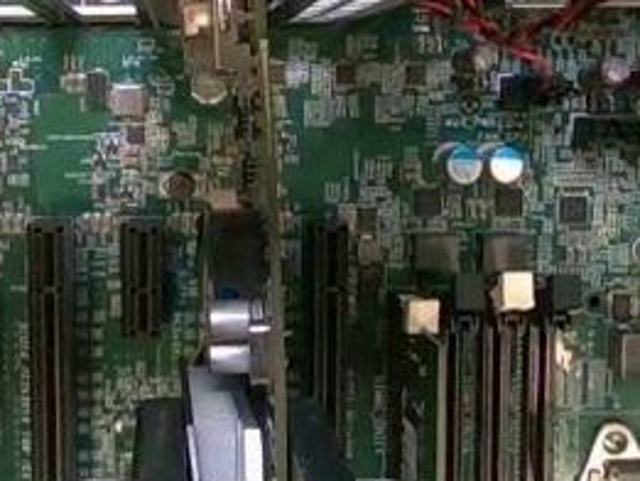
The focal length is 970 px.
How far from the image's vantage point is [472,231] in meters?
0.229

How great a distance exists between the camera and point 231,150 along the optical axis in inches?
8.56

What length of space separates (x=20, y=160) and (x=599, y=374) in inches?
5.54

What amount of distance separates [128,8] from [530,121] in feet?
0.309

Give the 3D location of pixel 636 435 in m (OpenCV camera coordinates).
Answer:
(0.071, 0.044, 0.242)

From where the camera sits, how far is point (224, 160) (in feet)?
0.714

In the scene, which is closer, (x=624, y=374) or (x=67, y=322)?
(x=67, y=322)

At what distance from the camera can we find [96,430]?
22.2 cm

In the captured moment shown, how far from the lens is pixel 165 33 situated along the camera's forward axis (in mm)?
211

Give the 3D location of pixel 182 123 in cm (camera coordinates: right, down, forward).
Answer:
(-3.1, -2.6, 21.5)

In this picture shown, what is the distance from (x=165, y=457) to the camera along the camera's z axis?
124 mm

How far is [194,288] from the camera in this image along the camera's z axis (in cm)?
22.0

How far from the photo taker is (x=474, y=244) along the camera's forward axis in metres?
0.229

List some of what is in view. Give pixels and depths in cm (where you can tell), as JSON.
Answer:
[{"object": "motherboard", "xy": [89, 170], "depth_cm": 21.3}, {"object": "gpu", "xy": [241, 337]}]

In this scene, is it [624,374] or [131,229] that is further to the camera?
[624,374]

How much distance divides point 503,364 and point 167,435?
0.387ft

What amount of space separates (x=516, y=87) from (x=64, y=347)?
11.6 cm
